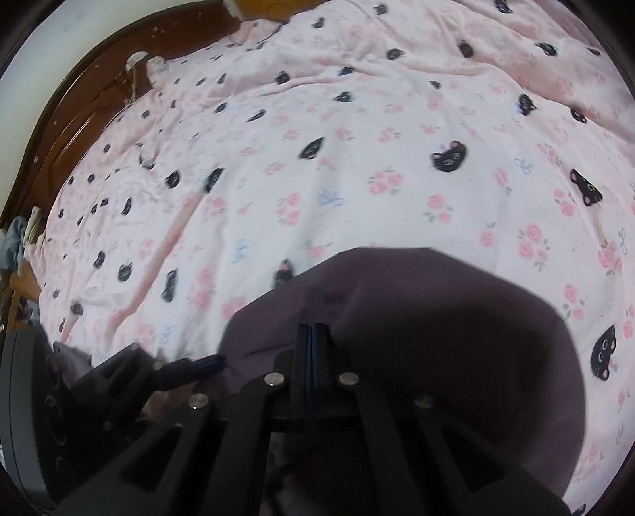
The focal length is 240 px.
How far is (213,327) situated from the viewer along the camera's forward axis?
0.164 meters

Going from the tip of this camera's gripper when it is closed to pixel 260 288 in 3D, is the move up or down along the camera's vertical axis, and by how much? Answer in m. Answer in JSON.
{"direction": "up", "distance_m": 0.023}

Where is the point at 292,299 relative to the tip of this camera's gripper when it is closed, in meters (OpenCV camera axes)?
(-0.012, -0.018, 0.015)

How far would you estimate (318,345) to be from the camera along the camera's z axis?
0.329 ft

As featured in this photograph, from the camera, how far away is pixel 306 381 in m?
0.080

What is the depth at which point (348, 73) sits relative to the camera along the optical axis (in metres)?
0.296

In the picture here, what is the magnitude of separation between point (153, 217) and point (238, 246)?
0.600 feet

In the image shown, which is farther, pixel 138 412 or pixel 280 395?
pixel 138 412

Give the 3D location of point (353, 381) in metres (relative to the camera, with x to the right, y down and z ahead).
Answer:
(0.015, 0.039, 0.076)

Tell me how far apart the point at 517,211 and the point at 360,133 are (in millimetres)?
152

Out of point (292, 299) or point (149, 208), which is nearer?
point (292, 299)

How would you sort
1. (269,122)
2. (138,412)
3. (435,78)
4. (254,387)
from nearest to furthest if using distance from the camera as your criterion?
(254,387) < (138,412) < (435,78) < (269,122)

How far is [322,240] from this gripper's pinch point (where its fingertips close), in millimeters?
62

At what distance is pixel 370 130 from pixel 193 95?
0.544 m

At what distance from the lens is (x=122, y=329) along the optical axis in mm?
204

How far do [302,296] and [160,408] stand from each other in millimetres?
141

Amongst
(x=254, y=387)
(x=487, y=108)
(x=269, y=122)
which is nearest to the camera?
(x=254, y=387)

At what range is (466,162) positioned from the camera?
5.51 inches

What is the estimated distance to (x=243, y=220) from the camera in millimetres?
199

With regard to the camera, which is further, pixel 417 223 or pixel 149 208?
pixel 149 208

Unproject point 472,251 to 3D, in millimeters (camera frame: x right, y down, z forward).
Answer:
(90, -9, 115)

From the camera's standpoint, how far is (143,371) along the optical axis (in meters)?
0.129

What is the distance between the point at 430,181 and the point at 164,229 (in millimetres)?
276

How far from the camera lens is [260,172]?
8.78 inches

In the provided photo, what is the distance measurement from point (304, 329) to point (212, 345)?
0.086 m

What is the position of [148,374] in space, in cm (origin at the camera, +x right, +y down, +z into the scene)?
(-11.0, 7.2, 12.7)

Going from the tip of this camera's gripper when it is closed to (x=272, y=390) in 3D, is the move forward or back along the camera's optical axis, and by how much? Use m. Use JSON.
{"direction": "back", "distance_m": 0.056}
